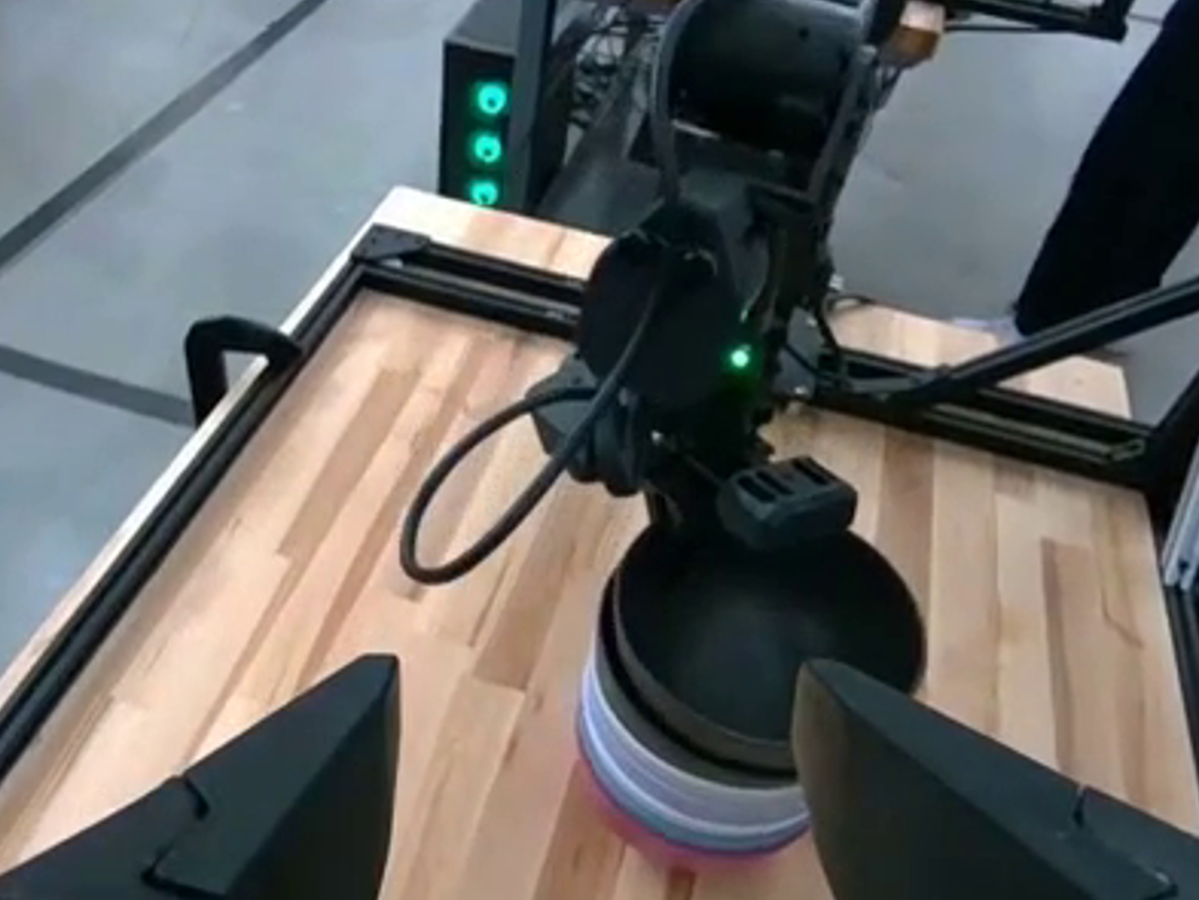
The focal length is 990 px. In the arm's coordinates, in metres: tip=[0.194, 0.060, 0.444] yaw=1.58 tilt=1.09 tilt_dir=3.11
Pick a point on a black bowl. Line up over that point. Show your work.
Black bowl: pixel (764, 633)
Going straight down, the gripper lands: below the image
Offset right in the image ≈ 0.126 m
Offset up in the image ≈ 0.227 m
Image right, in the arm's axes = (cos(yaw), sin(yaw)) = (cos(1.58), sin(1.58)) = (-0.009, 1.000)
Image up, in the arm's axes = (-sin(yaw), cos(yaw)) = (-1.000, -0.009)
Move = offset right * image right + offset up * image up = 0.126 * (-0.009, 1.000) + 0.227 * (-1.000, -0.009) = (-0.228, 0.124) m
Target = tip + move = (0.194, 0.060) + (-0.228, 0.124) = (-0.034, 0.184) m
Distance to move = sqrt((-0.228)^2 + 0.124^2) = 0.260 m
Already lined up (within 0.02 m)? 0.260 >= 0.02, so no
